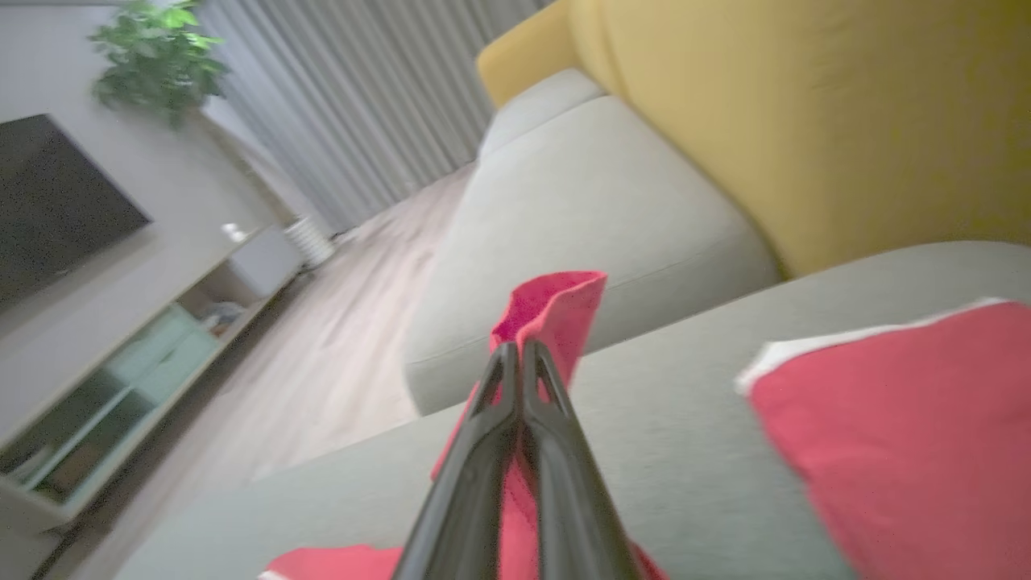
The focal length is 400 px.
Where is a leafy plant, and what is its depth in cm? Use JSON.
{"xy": [163, 77], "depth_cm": 238.4}
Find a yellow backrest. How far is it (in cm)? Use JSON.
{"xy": [842, 105], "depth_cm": 32.4}
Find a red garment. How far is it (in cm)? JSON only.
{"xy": [892, 409], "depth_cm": 18.0}
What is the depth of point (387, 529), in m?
0.319
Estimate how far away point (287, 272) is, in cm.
271.3
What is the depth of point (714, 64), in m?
0.472
